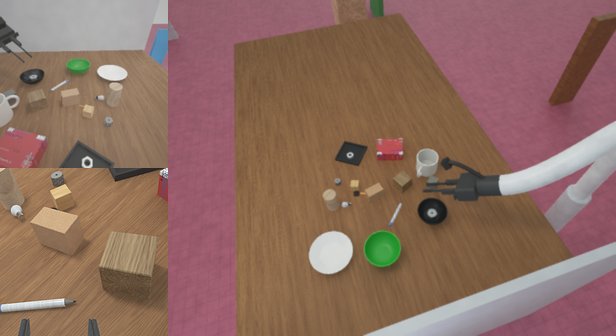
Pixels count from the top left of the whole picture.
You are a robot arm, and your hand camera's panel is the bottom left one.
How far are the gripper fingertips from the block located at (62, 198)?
The straight-line distance between the gripper tips and the block located at (62, 198) is 29.2 centimetres.

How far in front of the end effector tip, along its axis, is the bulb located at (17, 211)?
Projected onto the approach axis, the distance from the fingertips to the bulb located at (17, 211) comes to 30.7 centimetres.

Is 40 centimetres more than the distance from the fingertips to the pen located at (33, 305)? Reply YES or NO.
YES

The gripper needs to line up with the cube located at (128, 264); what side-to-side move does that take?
Centering the tool tip on the cube located at (128, 264) calls for a sideways translation of 7.5 centimetres to the right.

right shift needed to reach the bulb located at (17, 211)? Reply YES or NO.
NO

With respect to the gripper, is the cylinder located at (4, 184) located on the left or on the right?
Aligning the TCP with the cylinder located at (4, 184) requires a shift to the left.

